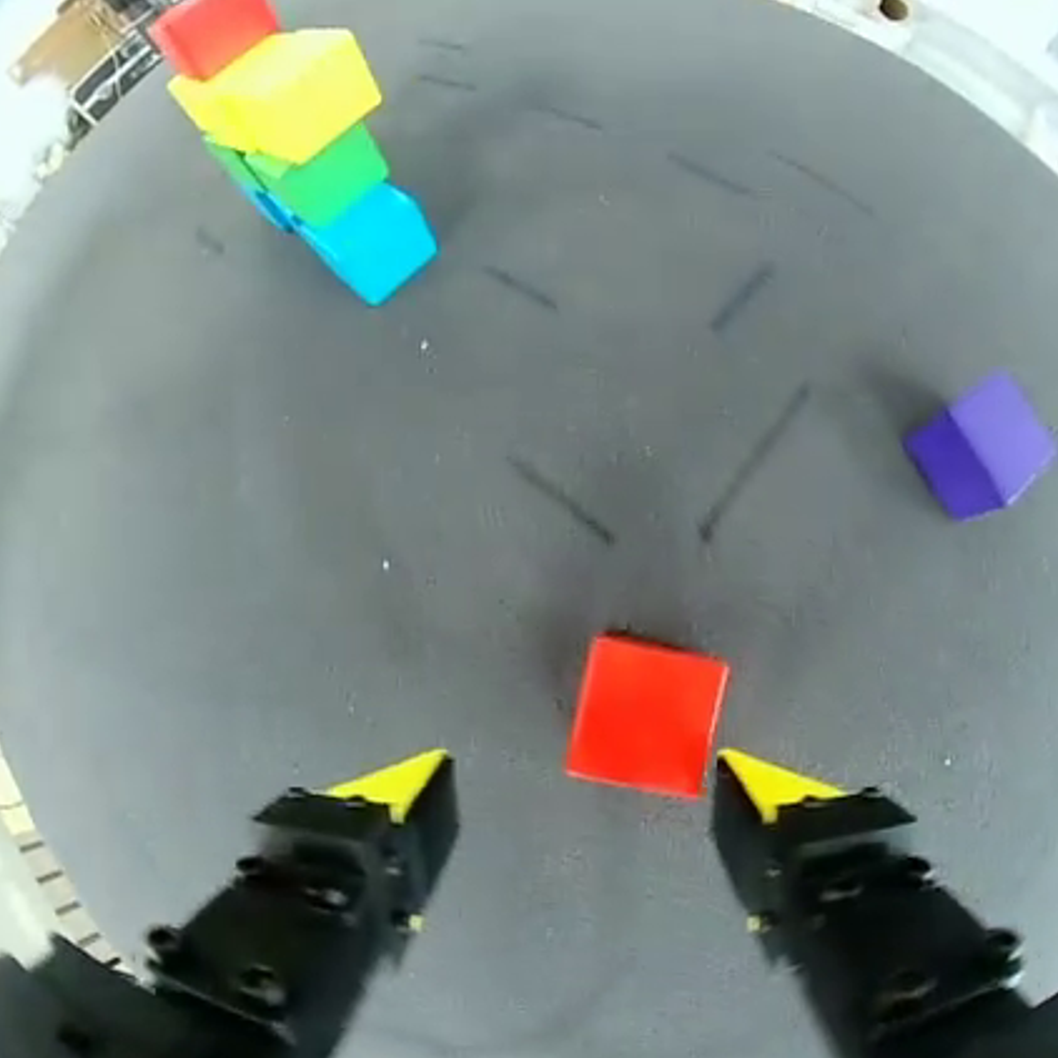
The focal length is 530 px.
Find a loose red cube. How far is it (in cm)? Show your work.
Position in the image: (650, 713)
Edge pixels: (578, 703), (716, 730)
Apparent size = √((716 - 578)² + (730 - 703)²) = 141 px
Physical size ≈ 2.9 cm
Depth = focal length × physical size / apparent size = 530 × 2.9 / 141 = 10.9 cm
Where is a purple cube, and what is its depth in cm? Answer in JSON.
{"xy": [981, 442], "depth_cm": 10.7}
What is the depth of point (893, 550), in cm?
13.6
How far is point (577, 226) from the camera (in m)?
0.150
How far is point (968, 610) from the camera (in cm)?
13.3
